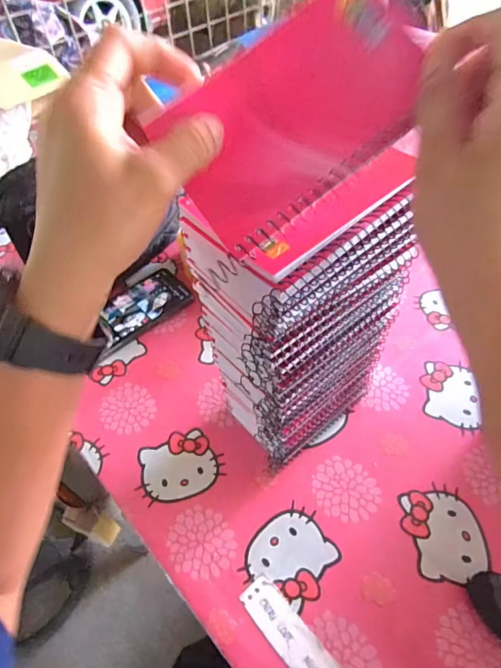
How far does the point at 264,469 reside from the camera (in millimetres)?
428

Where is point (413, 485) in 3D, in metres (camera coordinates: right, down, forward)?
(0.162, 0.153, 0.419)

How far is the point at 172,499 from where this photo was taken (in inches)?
16.30

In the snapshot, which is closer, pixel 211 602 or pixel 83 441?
pixel 211 602

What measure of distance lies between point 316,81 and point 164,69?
75 millimetres

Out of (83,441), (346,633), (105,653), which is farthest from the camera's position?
(105,653)

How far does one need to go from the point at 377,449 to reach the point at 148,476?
24.4cm

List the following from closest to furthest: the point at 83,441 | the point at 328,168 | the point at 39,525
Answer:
1. the point at 328,168
2. the point at 39,525
3. the point at 83,441

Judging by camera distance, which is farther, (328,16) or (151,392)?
(151,392)

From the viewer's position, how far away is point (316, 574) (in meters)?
0.37

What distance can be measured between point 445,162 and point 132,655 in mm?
1212

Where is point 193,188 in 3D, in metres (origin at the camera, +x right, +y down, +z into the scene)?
(-0.029, -0.072, 0.219)

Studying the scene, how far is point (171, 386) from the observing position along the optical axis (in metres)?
0.50

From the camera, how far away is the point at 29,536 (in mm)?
254

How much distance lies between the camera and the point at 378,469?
0.43 meters

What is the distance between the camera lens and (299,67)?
223 millimetres

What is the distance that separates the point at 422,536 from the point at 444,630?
0.07m

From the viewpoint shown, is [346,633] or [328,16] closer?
[328,16]

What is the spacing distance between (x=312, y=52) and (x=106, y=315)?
410 millimetres

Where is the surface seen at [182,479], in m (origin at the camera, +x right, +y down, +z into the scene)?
(-0.072, 0.153, 0.427)

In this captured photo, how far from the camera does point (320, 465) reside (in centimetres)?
43.5

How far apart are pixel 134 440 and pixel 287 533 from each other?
0.620 ft

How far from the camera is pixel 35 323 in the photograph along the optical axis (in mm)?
184
